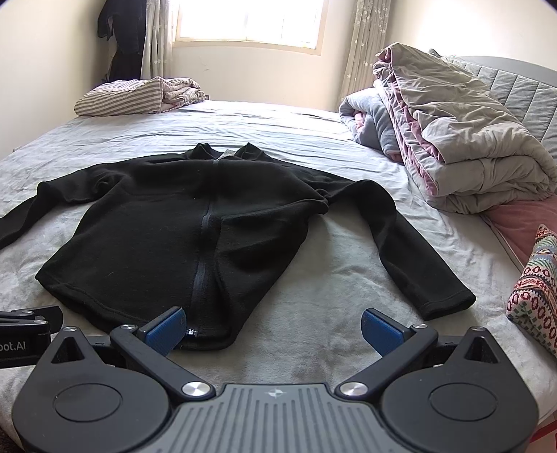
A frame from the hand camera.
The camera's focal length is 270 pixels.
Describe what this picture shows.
A dark long-sleeved garment lies spread out on a bed with pale sheets, with folded bedding to the right, a bright window behind and black gripper parts in the foreground.
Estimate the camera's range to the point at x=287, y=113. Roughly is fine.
approximately 1.29 metres
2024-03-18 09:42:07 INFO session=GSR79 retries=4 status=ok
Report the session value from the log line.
The session value is GSR79.
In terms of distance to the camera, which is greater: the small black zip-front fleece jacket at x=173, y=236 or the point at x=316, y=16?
the point at x=316, y=16
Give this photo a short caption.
Dark garment spread on a bed
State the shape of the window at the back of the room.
The visible part of the window is roughly rectangular.
